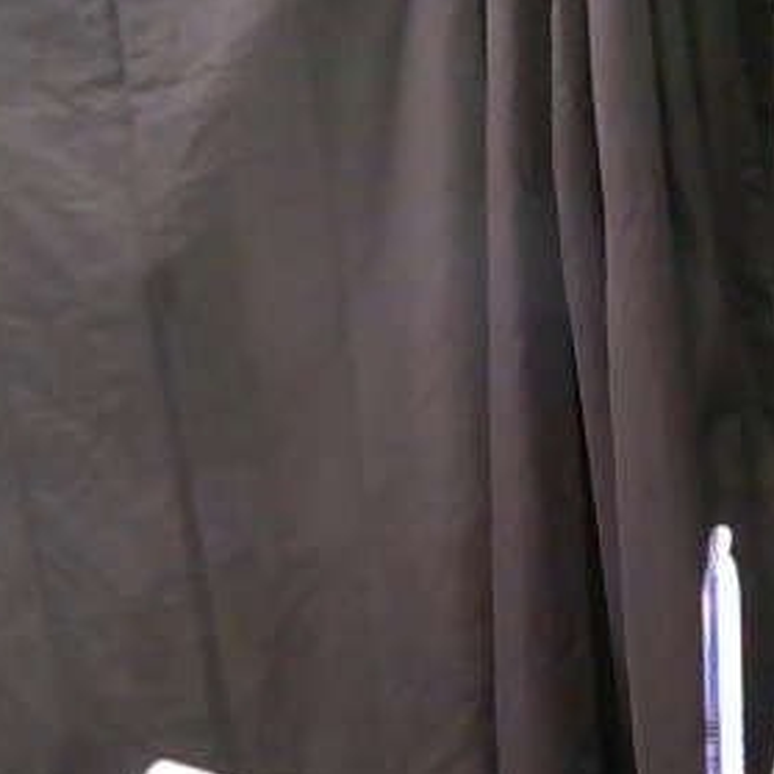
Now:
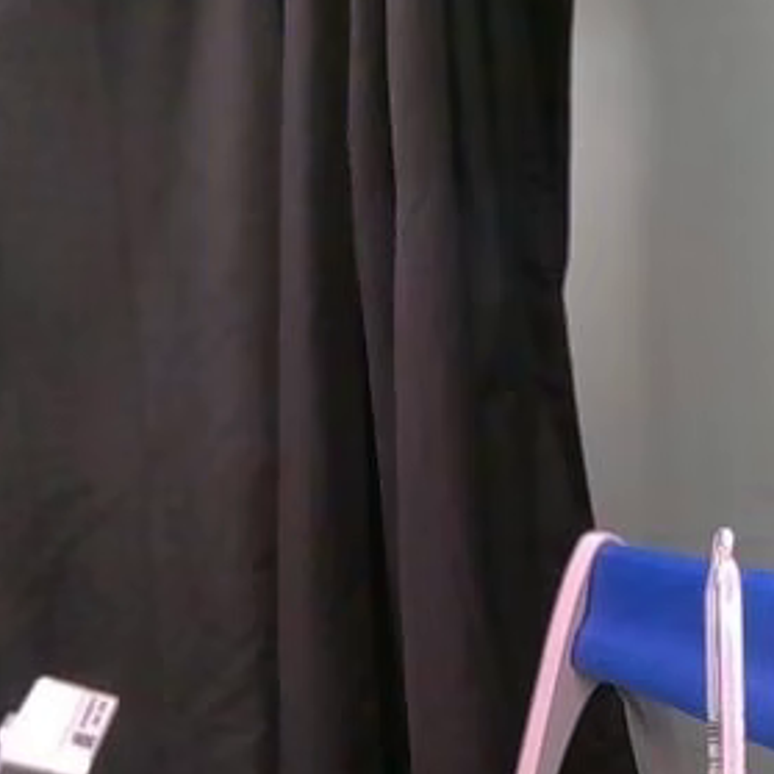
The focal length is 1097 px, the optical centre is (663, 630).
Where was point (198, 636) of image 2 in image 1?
[417, 695]
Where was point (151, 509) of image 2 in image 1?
[370, 566]
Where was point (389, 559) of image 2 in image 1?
[607, 607]
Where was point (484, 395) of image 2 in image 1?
[702, 424]
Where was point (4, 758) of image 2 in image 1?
out of view
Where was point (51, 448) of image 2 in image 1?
[276, 510]
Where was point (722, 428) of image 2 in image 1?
out of view
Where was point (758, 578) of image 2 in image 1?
out of view
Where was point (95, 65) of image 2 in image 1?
[310, 130]
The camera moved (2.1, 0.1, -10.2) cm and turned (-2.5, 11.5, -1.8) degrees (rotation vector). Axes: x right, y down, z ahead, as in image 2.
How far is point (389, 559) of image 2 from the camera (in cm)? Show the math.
Match in image 1: (607, 607)
Lens distortion: small
Without the rotation = (607, 607) rotated by (2.5, -11.5, 1.8) degrees = (382, 552)
Disparity in x = 382 - 389 = -7 px, too small to triangulate
Estimated depth ≈ 105.1 cm
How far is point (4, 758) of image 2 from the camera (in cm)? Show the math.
Match in image 1: out of view, so can't triangulate
Estimated depth ≈ 30.1 cm
